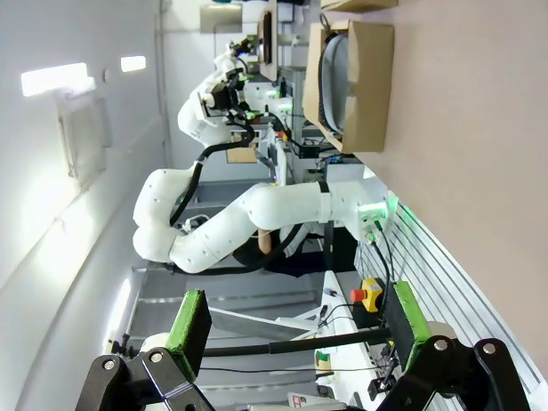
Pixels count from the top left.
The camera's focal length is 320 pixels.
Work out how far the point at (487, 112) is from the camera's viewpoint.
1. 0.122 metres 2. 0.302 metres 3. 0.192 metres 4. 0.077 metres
2. 0.302 metres

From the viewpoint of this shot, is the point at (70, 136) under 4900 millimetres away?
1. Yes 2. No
1. Yes

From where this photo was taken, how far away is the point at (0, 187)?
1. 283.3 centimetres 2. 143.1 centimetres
2. 143.1 centimetres

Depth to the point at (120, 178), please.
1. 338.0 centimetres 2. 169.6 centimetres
1. 338.0 centimetres

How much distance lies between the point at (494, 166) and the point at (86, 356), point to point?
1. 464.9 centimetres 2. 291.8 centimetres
2. 291.8 centimetres

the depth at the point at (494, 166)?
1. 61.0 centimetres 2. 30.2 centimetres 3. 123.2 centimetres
2. 30.2 centimetres

